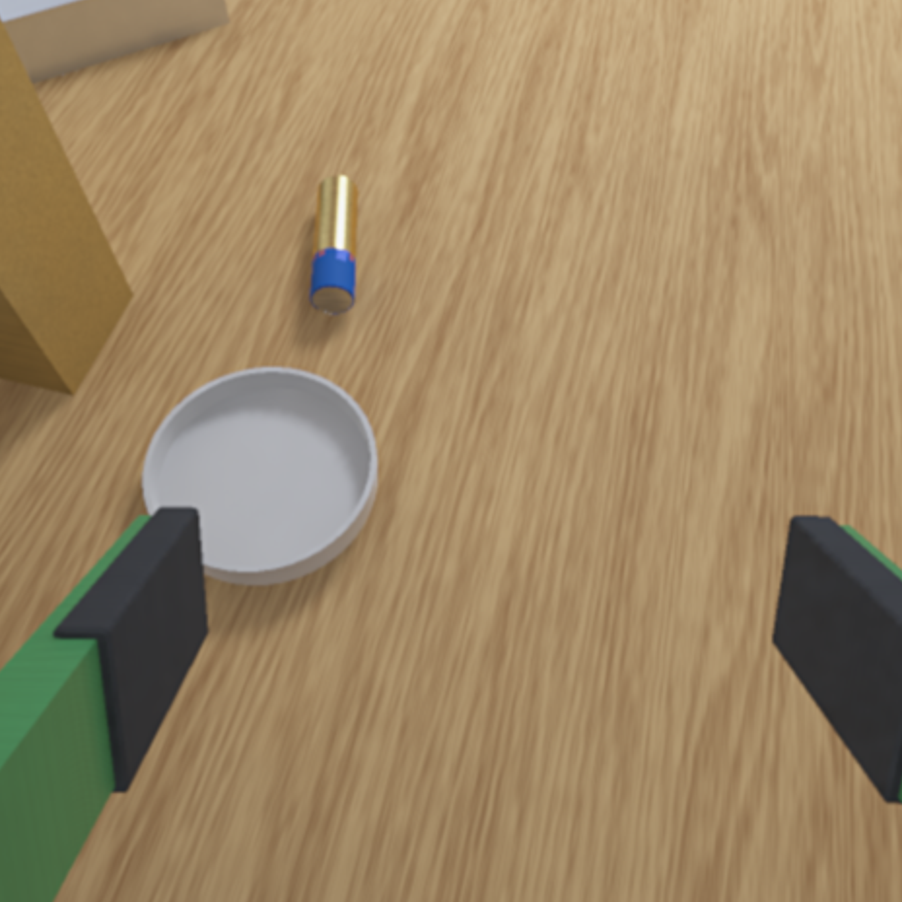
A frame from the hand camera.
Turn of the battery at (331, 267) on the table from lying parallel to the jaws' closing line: 88°
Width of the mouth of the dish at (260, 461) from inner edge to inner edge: 2.4 in
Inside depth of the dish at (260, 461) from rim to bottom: 0.3 in
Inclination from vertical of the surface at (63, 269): 0°
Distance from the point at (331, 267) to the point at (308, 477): 2.8 in
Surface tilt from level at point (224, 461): 0°
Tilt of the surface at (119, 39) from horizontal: 90°
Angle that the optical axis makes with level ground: 61°
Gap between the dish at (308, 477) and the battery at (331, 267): 1.2 in
